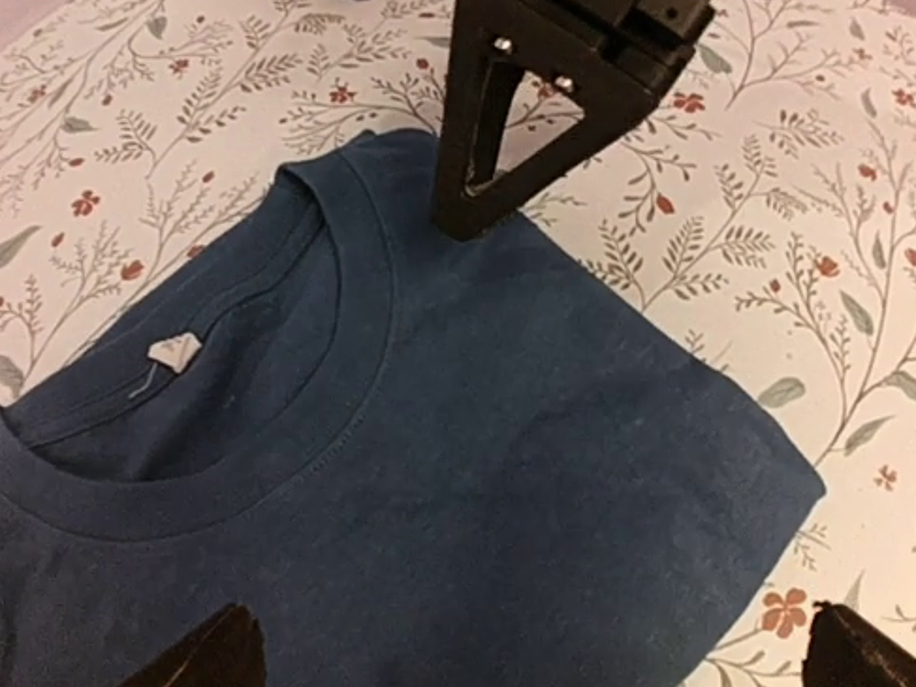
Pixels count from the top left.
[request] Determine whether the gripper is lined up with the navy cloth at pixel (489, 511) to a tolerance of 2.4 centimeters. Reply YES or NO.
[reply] NO
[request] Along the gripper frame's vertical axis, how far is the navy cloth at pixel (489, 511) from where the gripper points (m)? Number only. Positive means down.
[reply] 0.05
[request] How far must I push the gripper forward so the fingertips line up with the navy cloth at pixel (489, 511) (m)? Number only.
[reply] 0.09
